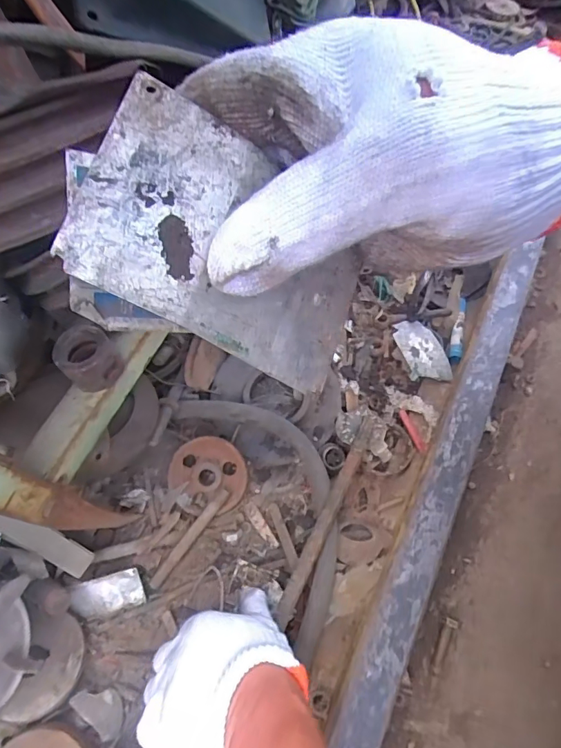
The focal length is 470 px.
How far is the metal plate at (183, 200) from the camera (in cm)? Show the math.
Edge pixels: (90, 163), (353, 297)
Real span ≈ 10.2 cm
Apparent span = sqrt((353 - 90)^2 + (297 - 163)^2) = 295 px
Distance = focal length * real span / apparent span = 470 * 10.2 / 295 = 16.3 cm
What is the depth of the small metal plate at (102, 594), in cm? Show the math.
Edge pixels: (69, 606), (143, 586)
Real span ≈ 7.2 cm
Apparent span = sqrt((143 - 69)^2 + (606 - 586)^2) = 77 px
Distance = focal length * real span / apparent span = 470 * 7.2 / 77 = 43.9 cm
